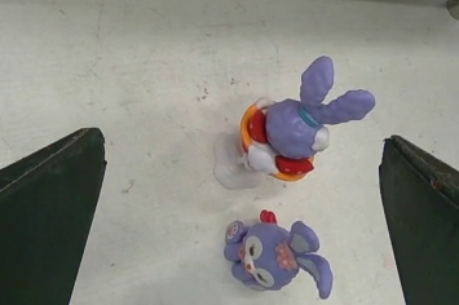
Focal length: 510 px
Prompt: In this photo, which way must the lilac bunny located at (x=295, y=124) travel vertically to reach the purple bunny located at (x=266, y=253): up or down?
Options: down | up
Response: down

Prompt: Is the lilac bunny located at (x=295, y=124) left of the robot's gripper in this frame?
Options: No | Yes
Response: No

